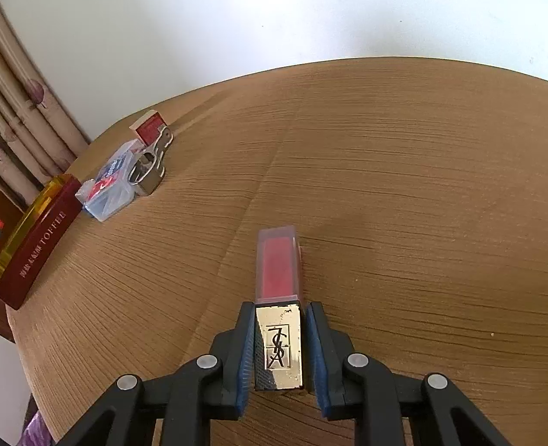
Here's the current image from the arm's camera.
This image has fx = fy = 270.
What is the depth separation between the surface at [213, 416] and the surface at [286, 243], the farther of the two, in cm? 6.5
Range to the lipstick seen at [279, 291], in cm? 10.9
Let me know whether the desk seen at [434, 208] is farther from the camera than 20 cm. Write 1 for yes and 0 for no. 0
Distance between the surface at [416, 55] and the lipstick seen at [279, 291] please
(in cm) 39.8
What's the distance to the surface at [360, 157] from the camera position, in cm? 18.5
The surface at [97, 411] or the surface at [416, 55]: which one is nearer the camera? surface at [97, 411]
What's the range from the camera to the surface at [127, 230], in cm? 23.6
Guess how far the surface at [303, 172] is from the lens. (in cm) 19.4
